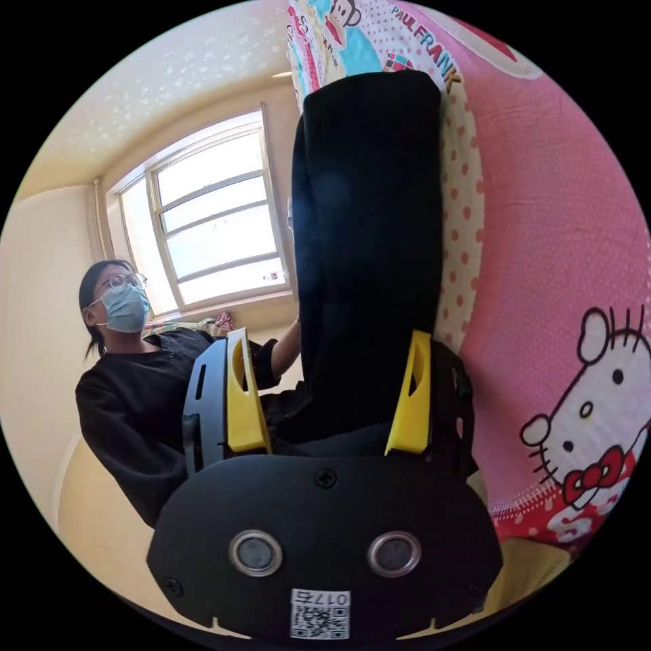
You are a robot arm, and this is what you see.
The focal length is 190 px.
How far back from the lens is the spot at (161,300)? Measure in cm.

131.7 centimeters.

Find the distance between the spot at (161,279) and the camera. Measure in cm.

122.0 centimeters.

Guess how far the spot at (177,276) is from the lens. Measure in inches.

48.1 inches.

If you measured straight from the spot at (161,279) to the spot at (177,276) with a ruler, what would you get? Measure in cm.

19.6 centimeters.

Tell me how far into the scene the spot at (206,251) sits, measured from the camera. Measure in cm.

117.5 centimeters.

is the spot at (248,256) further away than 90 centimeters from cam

Yes.

